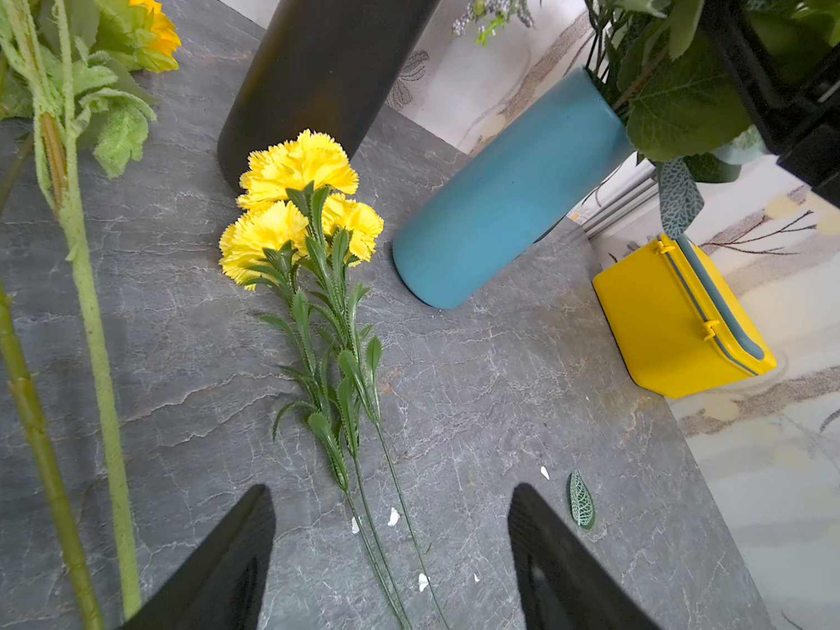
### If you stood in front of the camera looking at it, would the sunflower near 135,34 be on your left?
no

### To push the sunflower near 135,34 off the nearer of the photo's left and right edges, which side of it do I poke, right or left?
right

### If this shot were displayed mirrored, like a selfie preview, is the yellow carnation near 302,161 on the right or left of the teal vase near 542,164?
right

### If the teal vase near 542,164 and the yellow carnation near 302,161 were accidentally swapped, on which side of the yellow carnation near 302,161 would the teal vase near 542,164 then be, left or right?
left

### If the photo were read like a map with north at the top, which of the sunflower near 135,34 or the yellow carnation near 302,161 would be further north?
the sunflower

